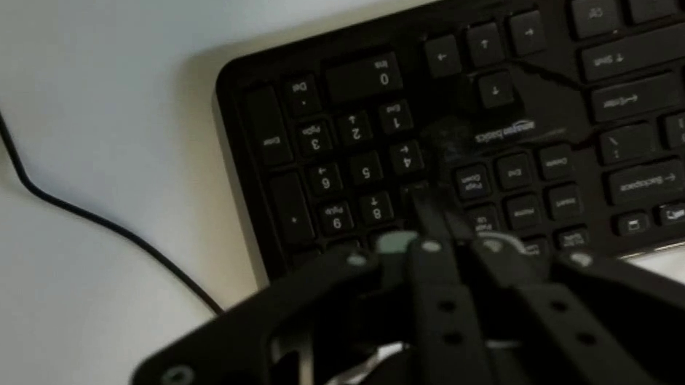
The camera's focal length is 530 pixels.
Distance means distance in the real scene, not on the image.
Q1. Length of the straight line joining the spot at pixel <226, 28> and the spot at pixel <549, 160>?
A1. ~16 cm

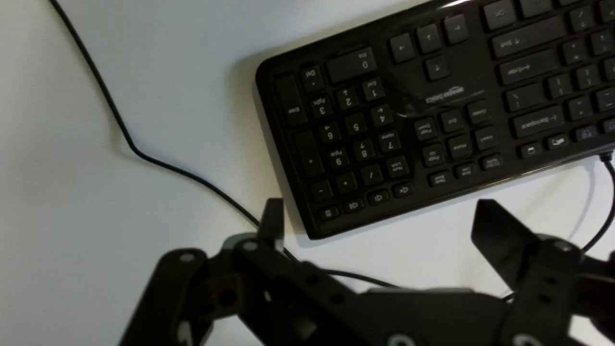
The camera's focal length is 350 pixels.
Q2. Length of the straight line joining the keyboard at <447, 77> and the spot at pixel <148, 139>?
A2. ~22 cm

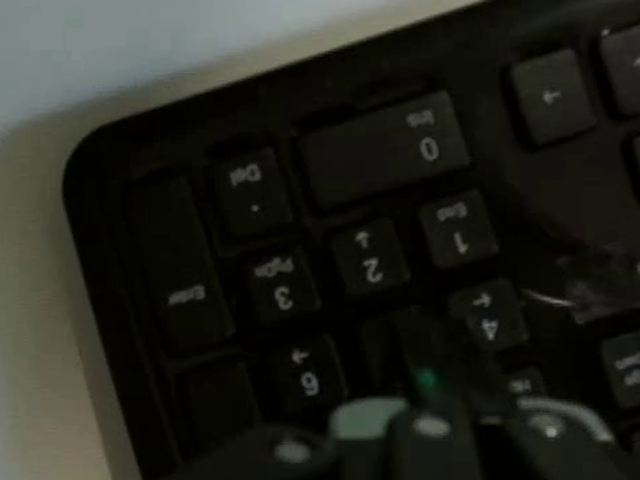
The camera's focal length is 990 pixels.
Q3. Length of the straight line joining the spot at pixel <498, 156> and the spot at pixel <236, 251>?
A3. ~6 cm

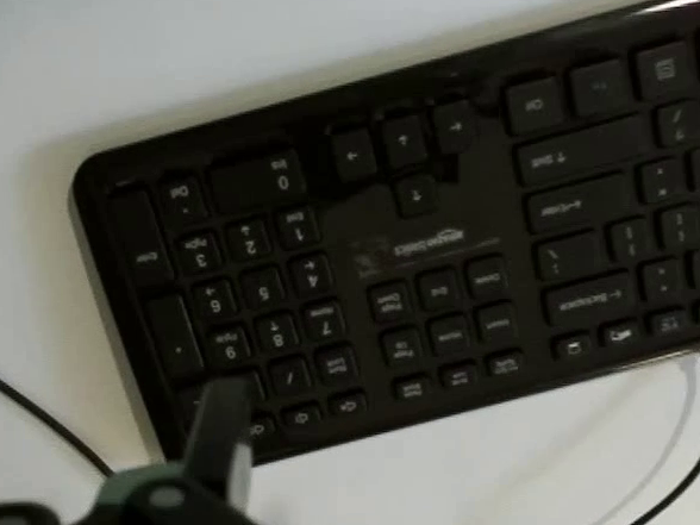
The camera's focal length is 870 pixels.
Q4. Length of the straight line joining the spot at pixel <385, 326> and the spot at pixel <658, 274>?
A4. ~11 cm

